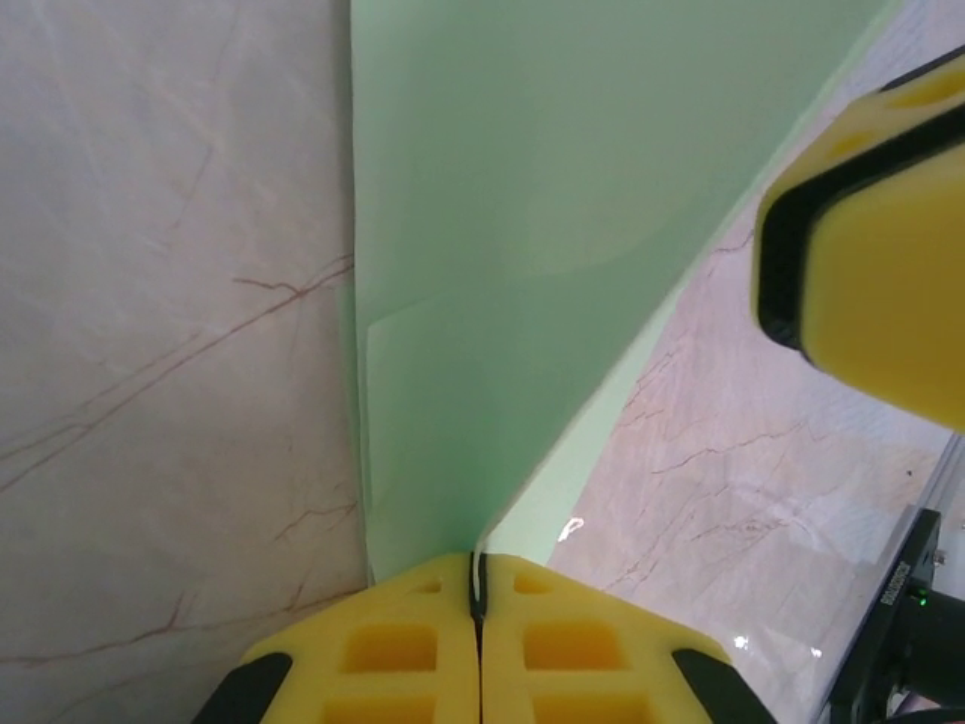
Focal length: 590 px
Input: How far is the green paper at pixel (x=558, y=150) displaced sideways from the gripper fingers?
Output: 11 millimetres right
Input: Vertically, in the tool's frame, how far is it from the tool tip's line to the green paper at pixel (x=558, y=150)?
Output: 63 millimetres up
